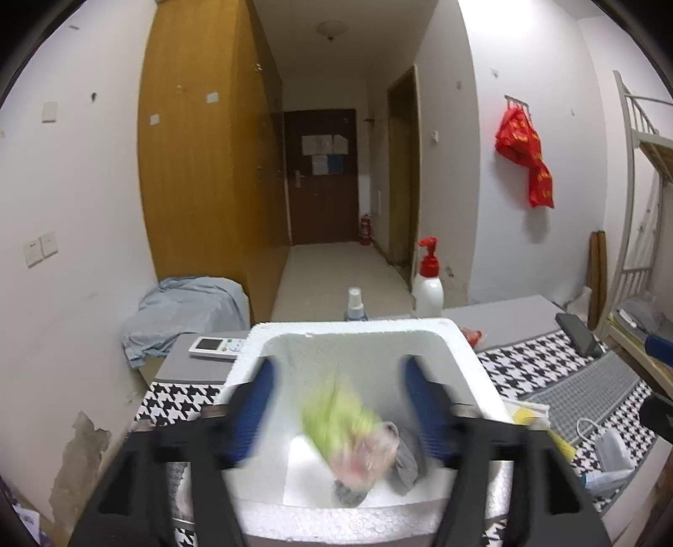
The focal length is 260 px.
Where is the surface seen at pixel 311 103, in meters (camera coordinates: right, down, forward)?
(-0.383, -2.725, 2.986)

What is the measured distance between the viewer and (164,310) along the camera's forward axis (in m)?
1.06

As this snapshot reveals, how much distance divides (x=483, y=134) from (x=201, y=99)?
4.874 ft

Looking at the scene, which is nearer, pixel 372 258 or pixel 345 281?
pixel 345 281

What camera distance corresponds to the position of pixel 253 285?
152.7 cm

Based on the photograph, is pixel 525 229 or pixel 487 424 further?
pixel 525 229

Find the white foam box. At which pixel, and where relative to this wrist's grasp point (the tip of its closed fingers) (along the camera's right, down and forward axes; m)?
(358,326), offset (0.017, -0.006, 0.089)

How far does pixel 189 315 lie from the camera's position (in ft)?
3.37

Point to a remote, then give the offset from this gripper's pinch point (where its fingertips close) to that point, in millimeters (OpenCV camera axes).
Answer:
(217,347), offset (-222, 66, 302)

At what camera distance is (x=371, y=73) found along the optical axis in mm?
2553

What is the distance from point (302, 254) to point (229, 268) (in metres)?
2.18

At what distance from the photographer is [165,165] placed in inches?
40.81

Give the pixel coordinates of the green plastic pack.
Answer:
[341, 417]

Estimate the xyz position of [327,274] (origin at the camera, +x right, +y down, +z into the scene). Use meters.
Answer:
(-0.124, -0.197, 2.796)

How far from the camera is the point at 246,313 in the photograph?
4.410ft

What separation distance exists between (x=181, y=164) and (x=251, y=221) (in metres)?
0.60

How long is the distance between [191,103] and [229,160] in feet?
1.41

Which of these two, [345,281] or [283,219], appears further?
[283,219]

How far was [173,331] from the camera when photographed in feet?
3.04

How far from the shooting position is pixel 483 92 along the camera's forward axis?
0.91 meters
